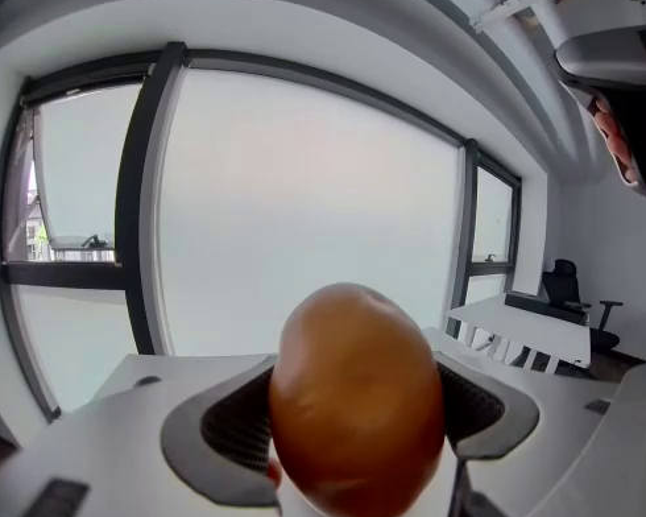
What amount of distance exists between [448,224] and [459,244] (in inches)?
5.94

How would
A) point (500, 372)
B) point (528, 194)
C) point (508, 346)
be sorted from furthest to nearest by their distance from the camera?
point (528, 194) → point (508, 346) → point (500, 372)

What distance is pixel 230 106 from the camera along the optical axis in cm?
64.0

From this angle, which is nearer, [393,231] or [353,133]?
[353,133]

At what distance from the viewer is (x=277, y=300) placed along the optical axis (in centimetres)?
82.0

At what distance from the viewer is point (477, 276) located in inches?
47.77

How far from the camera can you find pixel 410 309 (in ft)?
3.546

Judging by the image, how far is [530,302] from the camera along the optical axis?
2.231ft

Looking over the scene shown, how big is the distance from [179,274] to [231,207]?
31.5cm

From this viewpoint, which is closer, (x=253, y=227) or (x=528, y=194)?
(x=253, y=227)

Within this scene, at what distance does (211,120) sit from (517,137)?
5.245 feet

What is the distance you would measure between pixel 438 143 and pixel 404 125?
279mm

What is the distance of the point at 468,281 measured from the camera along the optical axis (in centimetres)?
109.0

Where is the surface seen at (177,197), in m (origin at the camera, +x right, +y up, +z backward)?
(-0.531, 0.216, -0.643)

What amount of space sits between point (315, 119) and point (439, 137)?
2.505 ft

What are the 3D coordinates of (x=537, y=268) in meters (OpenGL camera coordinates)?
(1.808, -0.089, -1.120)

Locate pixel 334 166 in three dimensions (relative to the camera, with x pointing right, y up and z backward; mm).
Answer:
(40, 394, -811)

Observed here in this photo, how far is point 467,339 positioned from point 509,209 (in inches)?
57.22

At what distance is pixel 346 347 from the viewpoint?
0.220 ft

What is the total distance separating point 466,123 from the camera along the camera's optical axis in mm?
796

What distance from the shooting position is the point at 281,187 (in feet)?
2.490

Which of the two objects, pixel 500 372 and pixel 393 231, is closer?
pixel 500 372

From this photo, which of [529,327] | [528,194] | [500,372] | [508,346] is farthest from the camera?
[528,194]
